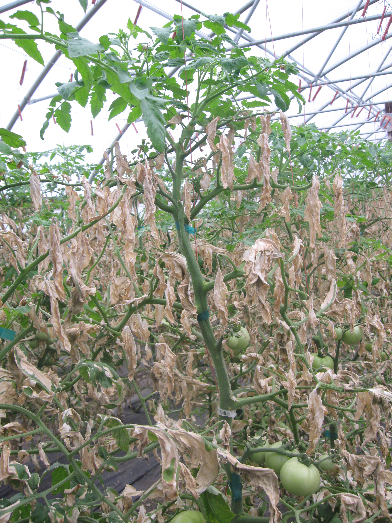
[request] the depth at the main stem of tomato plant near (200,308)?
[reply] Looks like 38.6 in.
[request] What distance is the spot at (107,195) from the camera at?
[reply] 36.3 in from the camera.
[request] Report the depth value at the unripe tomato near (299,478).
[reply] Roughly 37.0 in from the viewpoint.
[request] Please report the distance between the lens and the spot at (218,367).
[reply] Depth: 39.9 in.
